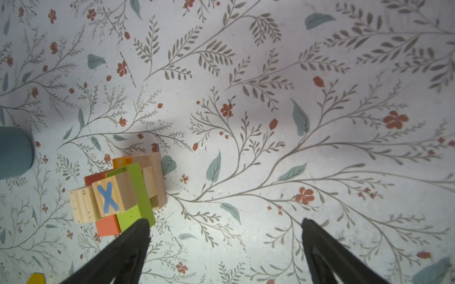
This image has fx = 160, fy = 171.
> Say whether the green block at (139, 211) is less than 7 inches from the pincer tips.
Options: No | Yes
Yes
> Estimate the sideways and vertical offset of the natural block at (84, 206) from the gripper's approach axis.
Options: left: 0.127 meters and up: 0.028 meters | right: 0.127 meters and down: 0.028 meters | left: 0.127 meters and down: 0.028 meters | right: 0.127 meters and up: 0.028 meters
left: 0.127 meters and down: 0.028 meters
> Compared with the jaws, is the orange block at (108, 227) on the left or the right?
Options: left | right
left
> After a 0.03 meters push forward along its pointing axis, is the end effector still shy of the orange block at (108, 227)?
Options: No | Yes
Yes
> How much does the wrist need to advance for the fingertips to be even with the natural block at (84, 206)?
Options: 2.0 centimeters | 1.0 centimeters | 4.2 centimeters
4.2 centimeters
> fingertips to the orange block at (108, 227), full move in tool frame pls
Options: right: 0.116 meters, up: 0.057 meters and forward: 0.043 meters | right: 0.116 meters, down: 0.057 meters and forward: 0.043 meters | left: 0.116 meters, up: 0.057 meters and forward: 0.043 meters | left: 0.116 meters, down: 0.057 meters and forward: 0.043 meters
left: 0.116 meters, down: 0.057 meters and forward: 0.043 meters
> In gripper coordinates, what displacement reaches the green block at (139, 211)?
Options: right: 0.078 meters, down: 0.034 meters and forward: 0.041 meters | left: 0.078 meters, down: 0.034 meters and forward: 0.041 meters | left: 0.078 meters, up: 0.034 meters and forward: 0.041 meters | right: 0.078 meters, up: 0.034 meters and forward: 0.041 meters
left: 0.078 meters, down: 0.034 meters and forward: 0.041 meters
